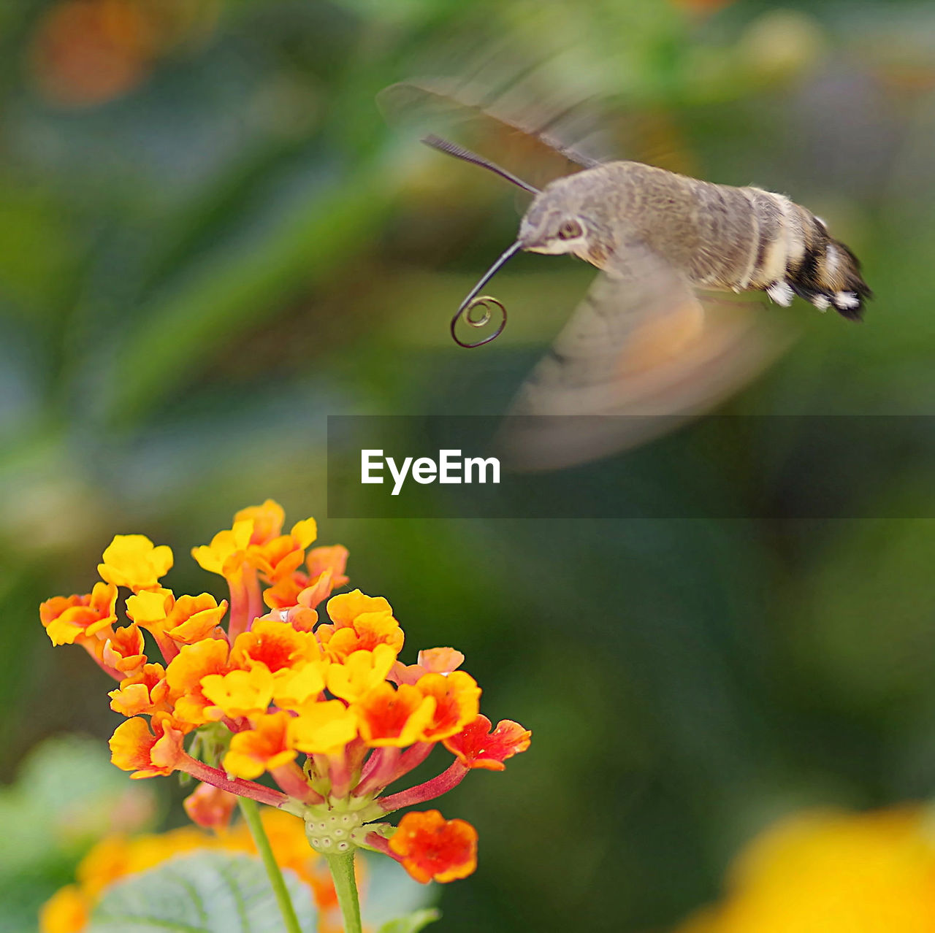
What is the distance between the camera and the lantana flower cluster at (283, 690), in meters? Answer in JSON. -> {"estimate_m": 0.139}
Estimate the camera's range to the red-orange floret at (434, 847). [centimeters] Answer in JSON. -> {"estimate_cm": 14.4}
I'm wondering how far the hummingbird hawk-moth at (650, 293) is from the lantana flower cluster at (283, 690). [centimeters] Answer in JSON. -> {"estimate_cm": 5.5}
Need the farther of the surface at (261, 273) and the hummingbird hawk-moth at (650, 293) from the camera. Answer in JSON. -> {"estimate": "surface at (261, 273)"}
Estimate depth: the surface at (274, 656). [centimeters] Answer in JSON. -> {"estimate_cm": 14.4}
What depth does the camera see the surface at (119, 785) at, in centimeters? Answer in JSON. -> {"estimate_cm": 20.0}
